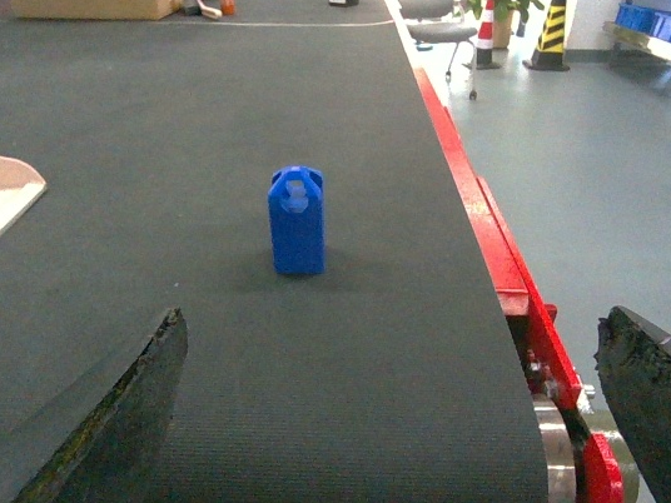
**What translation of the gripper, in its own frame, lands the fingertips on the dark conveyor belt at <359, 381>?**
right: 0.2 cm; down: 21.6 cm; forward: 17.6 cm

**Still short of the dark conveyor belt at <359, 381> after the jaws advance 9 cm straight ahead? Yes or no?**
yes

